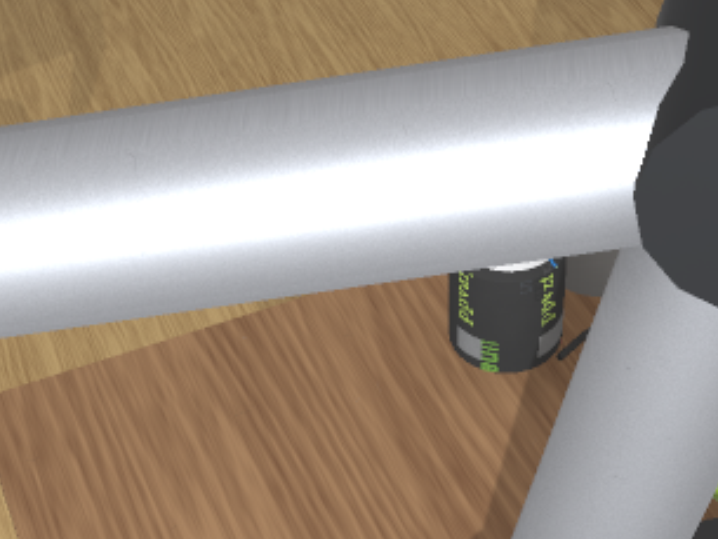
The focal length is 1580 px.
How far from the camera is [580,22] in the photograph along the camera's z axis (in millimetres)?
2508

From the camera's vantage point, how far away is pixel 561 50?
402 millimetres

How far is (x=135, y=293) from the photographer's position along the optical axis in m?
0.419

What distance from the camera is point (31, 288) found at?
1.375ft
